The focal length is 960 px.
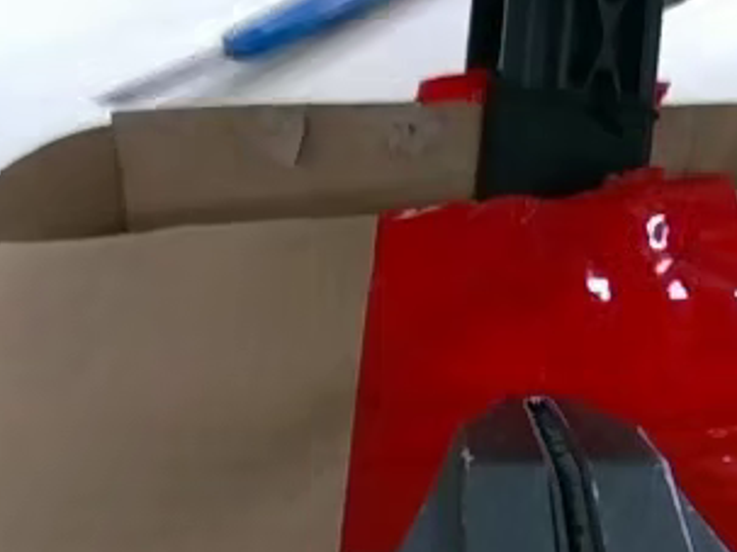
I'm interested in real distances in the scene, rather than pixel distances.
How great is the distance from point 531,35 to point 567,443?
8.5cm

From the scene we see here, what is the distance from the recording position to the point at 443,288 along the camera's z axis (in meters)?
0.124

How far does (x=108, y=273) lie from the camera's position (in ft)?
0.459

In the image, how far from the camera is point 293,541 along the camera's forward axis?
102mm

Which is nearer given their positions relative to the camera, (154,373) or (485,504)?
(485,504)

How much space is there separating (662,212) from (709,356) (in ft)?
0.078

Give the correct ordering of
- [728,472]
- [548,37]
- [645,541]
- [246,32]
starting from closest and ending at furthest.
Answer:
[645,541] → [728,472] → [548,37] → [246,32]

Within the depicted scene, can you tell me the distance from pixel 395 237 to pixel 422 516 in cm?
6.1

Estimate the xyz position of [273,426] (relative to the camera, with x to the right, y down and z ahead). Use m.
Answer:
(-0.011, 0.018, 0.114)

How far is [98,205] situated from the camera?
165 mm

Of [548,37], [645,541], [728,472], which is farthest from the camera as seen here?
[548,37]

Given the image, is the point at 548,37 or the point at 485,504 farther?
the point at 548,37

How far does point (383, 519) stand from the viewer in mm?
102

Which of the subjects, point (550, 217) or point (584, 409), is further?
point (550, 217)

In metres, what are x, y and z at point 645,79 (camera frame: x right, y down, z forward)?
(0.042, -0.030, 0.144)

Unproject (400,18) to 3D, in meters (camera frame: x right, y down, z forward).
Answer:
(0.010, -0.074, 0.285)

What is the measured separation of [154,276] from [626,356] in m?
0.066

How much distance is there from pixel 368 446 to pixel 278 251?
3.7 cm

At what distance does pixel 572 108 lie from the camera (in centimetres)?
14.6

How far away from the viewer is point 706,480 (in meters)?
0.101

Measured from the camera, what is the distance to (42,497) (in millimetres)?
113

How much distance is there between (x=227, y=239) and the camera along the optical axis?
0.140 metres
